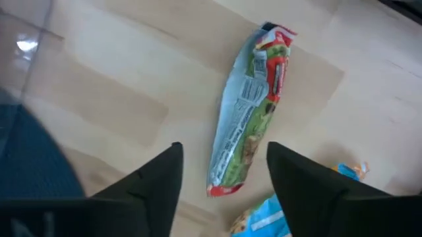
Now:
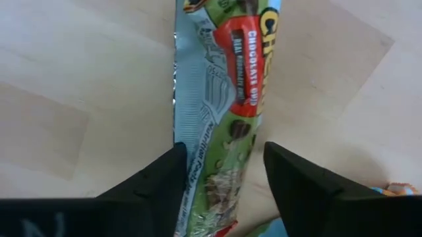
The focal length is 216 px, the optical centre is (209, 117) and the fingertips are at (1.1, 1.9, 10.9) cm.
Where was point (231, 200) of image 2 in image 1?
[253, 156]
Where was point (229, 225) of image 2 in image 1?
[240, 184]
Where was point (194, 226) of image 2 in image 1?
[230, 171]
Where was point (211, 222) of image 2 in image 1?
[239, 172]
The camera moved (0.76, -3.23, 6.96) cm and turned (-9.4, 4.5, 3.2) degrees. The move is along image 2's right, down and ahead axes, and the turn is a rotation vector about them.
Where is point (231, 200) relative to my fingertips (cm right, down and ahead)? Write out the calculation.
Match in image 1: (253, 156)
Lens distortion: small
Without the rotation = (253, 156) rotated by (9.4, -4.5, -3.2) degrees = (236, 118)
Shift in y = 118 - 200 = -82 px
Pixels from centre = 118 - 117 = 1 px
Depth = (focal length × move down - pixels from centre × move ahead) / shift = (216 × (-3.23) - 1 × 6.96) / (-82) = (-697.68 - 6.96) / (-82) = -704.64 / (-82) = 8.6 cm
Right of the camera = (x - centre x) × depth / focal length = (231 - 209) × 8.6 / 216 = 0.9 cm
Down from the camera = (y - centre y) × depth / focal length = (200 - 117) × 8.6 / 216 = 3.3 cm
Offset = (right, down, depth) - fingertips = (0.9, 3.3, 8.6) - (1.1, 1.9, 10.9) = (-0.2, 1.4, -2.3) cm
Would the fingertips close on that exact spot? maybe
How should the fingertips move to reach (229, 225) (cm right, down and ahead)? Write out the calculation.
Match in image 1: (240, 184)
Lens distortion: small
Without the rotation = (240, 184) rotated by (9.4, -4.5, -3.2) degrees = (225, 145)
Shift in y = 145 - 225 = -80 px
Pixels from centre = 145 - 117 = 28 px
Depth = (focal length × move down - pixels from centre × move ahead) / shift = (216 × (-3.23) - 28 × 6.96) / (-80) = (-697.68 - 194.88) / (-80) = -892.56 / (-80) = 11.2 cm
Right of the camera = (x - centre x) × depth / focal length = (229 - 209) × 11.2 / 216 = 1.0 cm
Down from the camera = (y - centre y) × depth / focal length = (225 - 117) × 11.2 / 216 = 5.6 cm
Offset = (right, down, depth) - fingertips = (1.0, 5.6, 11.2) - (1.1, 1.9, 10.9) = (-0.1, 3.7, 0.3) cm
Would the fingertips close on that exact spot? no
